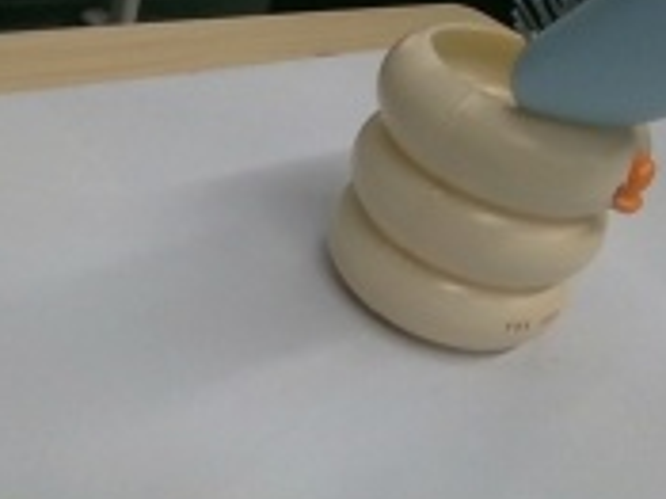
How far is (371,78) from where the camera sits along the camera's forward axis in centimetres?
51.6

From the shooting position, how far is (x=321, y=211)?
1.245ft

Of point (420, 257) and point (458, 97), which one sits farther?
point (420, 257)

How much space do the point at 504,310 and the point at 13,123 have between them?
22.4cm

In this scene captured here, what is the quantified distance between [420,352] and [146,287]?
10.7 cm

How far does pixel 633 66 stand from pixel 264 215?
170 mm

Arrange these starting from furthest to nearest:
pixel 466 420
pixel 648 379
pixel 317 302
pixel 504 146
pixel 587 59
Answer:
pixel 648 379, pixel 317 302, pixel 466 420, pixel 504 146, pixel 587 59

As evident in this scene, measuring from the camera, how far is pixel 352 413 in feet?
0.93

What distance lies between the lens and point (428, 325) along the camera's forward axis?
314mm

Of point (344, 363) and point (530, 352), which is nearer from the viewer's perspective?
point (344, 363)

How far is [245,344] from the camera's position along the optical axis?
0.967 ft

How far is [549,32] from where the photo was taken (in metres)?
0.24

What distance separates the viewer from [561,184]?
279mm

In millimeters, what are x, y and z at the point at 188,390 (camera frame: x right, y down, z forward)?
(-48, 46, 269)

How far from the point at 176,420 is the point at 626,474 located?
164 millimetres

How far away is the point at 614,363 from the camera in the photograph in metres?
0.35

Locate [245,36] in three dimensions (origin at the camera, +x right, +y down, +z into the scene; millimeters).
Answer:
(-60, -144, 564)

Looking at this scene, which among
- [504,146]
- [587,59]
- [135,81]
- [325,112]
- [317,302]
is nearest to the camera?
[587,59]

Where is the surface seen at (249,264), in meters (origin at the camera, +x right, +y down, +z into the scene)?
(-0.034, 0.006, 0.331)

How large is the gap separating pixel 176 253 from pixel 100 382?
0.08 m

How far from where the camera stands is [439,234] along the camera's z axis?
29.4 cm

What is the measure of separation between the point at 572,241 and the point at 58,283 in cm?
18.4

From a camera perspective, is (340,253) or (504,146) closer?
(504,146)
